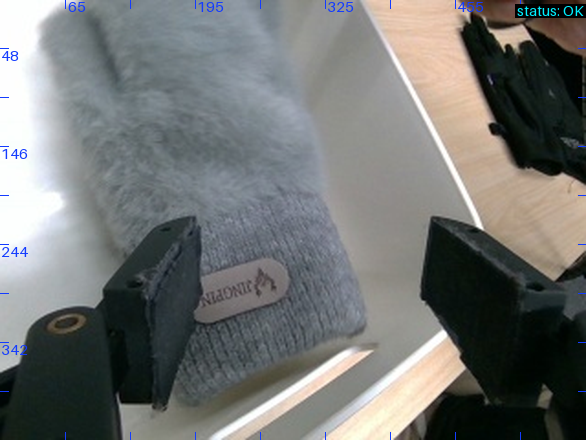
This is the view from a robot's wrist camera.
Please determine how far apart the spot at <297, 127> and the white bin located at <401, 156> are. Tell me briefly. 54 mm or so.
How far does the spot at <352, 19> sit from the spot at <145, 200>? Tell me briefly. Looks like 137 mm.
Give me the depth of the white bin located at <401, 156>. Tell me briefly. It's about 196 mm away.
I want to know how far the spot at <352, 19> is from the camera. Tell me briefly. 202 mm, roughly.
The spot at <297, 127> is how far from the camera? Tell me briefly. About 182 mm.
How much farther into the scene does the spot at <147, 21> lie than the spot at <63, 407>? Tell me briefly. Around 126 mm deeper.
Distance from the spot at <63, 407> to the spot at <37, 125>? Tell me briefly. Around 185 mm.
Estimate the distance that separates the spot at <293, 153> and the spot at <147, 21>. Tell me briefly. My estimate is 87 mm.
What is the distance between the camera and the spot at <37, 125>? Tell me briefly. 188 mm.
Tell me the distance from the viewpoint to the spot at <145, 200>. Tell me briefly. That's 157 mm.
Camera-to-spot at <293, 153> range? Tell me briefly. 179 mm, roughly.
